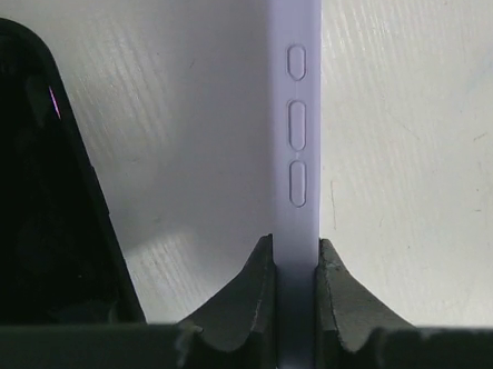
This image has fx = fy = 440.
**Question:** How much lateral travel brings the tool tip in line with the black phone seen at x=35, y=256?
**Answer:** For the black phone seen at x=35, y=256: 84 millimeters to the left.

